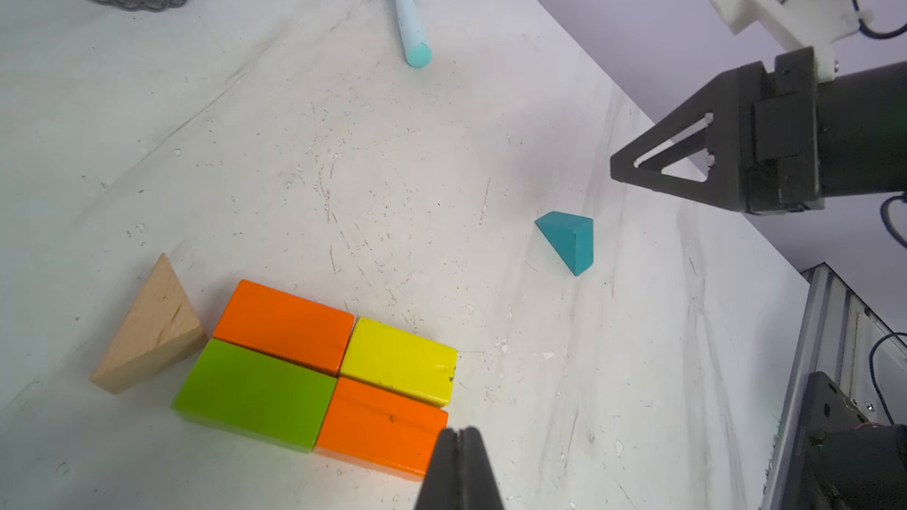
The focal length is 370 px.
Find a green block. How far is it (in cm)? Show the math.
Location: (252, 394)
Opposite edges: (189, 375), (323, 417)
Apparent span = √((323 − 189)² + (417 − 375)²) = 140 px
Physical span ≈ 6.0 cm
Depth = focal length × physical span / apparent span = 370 × 6.0 / 140 = 15.9 cm
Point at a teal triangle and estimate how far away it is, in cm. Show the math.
Location: (568, 229)
Opposite edges: (555, 249), (592, 221)
Apparent span = √((592 − 555)² + (249 − 221)²) = 46 px
Physical span ≈ 3.8 cm
Depth = focal length × physical span / apparent span = 370 × 3.8 / 46 = 30.6 cm
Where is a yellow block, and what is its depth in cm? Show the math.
Location: (391, 360)
Opposite edges: (348, 345), (453, 379)
Apparent span = √((453 − 348)² + (379 − 345)²) = 110 px
Physical span ≈ 5.9 cm
Depth = focal length × physical span / apparent span = 370 × 5.9 / 110 = 19.8 cm
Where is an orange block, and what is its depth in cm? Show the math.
Location: (274, 323)
Opposite edges: (226, 308), (345, 346)
Apparent span = √((345 − 226)² + (346 − 308)²) = 125 px
Physical span ≈ 5.9 cm
Depth = focal length × physical span / apparent span = 370 × 5.9 / 125 = 17.5 cm
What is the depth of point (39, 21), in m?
0.245
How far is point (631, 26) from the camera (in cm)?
56.8
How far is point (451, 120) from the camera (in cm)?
36.2
